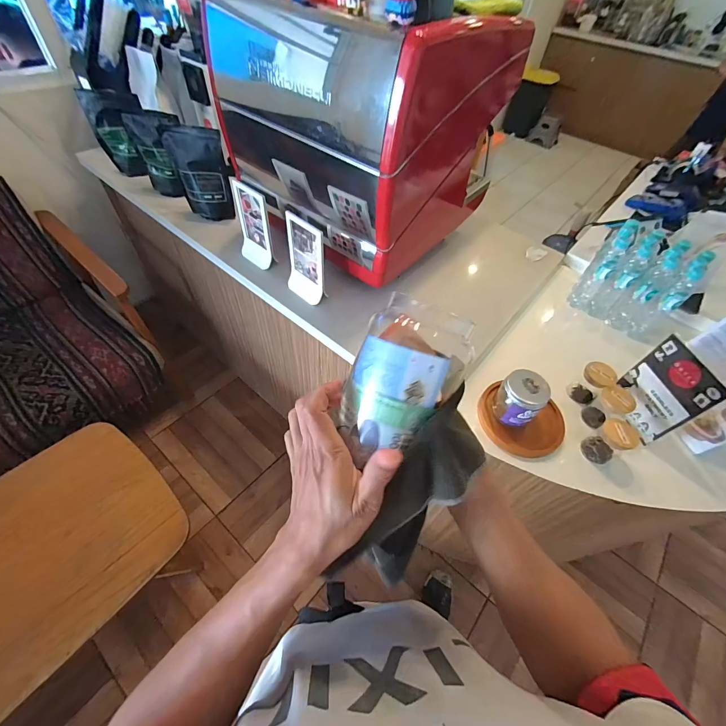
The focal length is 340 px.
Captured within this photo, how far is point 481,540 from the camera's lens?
0.342 meters

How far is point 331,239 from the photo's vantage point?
2.997 ft

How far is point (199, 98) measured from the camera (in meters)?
1.118

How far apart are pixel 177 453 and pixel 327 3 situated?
155.5cm

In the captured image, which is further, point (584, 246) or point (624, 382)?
point (584, 246)

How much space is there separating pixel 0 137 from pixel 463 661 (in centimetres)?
217.9

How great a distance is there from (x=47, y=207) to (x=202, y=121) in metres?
0.930

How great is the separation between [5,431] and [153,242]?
2.775 ft

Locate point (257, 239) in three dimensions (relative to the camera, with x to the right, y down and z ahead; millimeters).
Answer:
(-290, -337, 937)

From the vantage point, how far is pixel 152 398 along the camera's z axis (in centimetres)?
141.7

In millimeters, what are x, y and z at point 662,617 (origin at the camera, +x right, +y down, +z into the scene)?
(1155, 983, 1294)

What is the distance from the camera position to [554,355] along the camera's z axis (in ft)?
3.116

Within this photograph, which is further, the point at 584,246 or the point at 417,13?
the point at 584,246

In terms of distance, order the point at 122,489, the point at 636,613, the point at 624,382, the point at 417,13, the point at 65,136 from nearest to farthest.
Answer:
the point at 417,13
the point at 624,382
the point at 122,489
the point at 636,613
the point at 65,136

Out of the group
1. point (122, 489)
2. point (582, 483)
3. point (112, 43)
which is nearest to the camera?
point (582, 483)

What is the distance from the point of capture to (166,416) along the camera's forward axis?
1568mm

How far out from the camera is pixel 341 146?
66.3cm

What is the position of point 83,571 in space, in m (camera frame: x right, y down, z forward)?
(-0.754, 0.563, 0.892)

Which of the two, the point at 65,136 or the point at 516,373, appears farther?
the point at 65,136

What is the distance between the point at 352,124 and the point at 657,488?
0.935 metres

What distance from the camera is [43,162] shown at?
1.449 m

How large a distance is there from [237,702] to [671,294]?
114.7 cm

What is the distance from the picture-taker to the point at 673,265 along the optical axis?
0.842 metres
